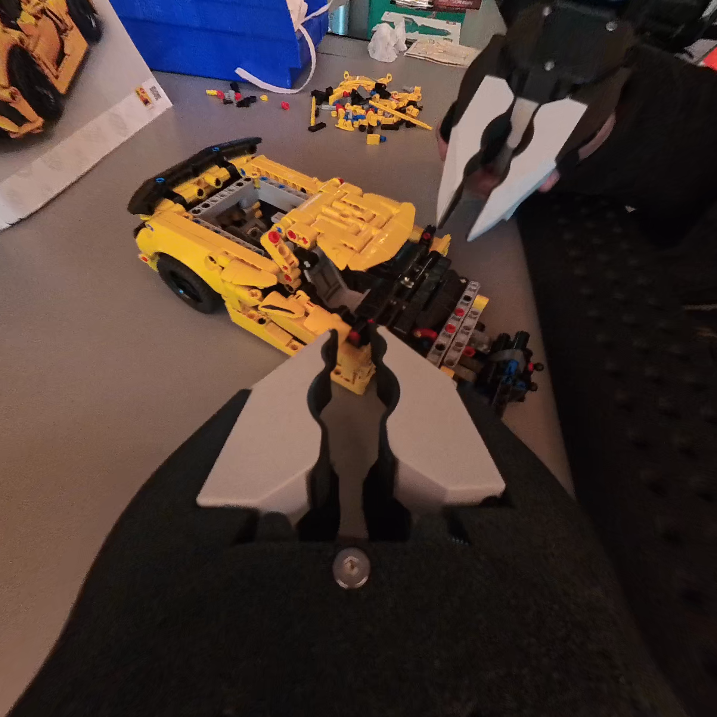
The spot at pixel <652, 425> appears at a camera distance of 16.5cm.
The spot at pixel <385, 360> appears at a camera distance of 10.9cm.
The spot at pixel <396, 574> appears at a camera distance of 4.9cm.
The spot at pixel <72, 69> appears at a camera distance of 28.1cm.
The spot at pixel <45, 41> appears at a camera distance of 26.0cm.
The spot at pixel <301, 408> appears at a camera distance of 8.7cm.
